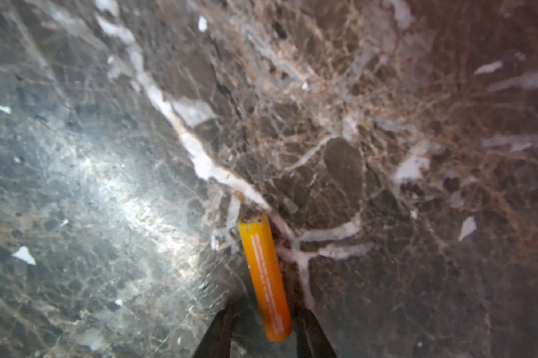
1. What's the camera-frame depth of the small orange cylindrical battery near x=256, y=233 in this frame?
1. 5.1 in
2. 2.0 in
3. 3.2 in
3.
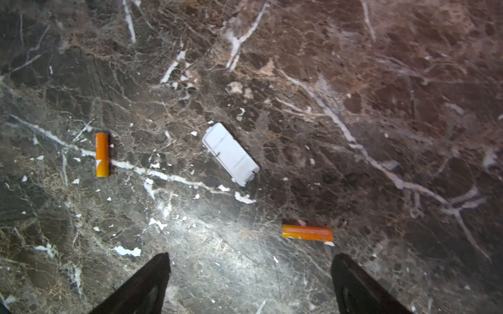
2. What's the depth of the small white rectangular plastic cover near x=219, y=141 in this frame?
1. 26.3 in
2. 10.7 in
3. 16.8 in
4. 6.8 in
4.
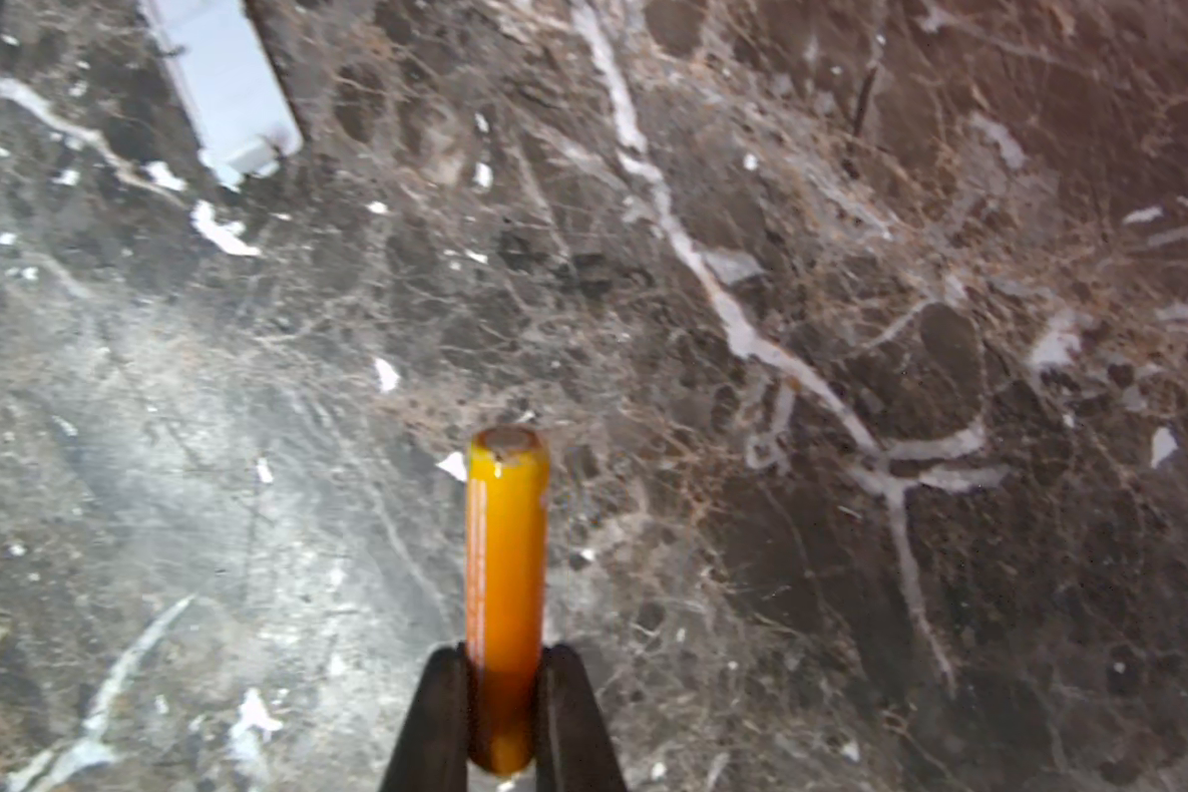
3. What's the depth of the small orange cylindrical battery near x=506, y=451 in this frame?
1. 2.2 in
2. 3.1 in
2.
